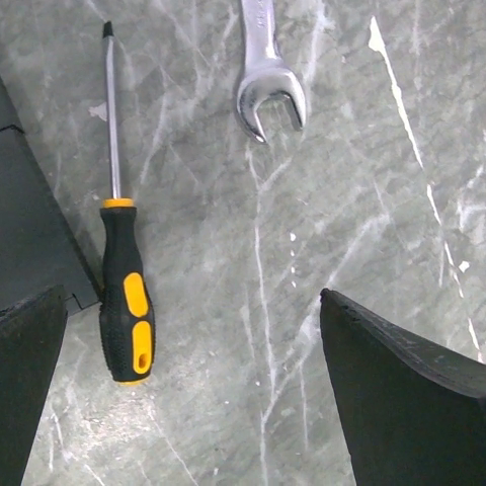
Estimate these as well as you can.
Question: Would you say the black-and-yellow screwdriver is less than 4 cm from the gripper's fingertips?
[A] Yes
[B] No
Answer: B

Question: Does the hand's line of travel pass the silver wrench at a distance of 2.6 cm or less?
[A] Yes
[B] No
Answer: B

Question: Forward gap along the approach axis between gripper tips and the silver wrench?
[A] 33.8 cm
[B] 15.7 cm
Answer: B

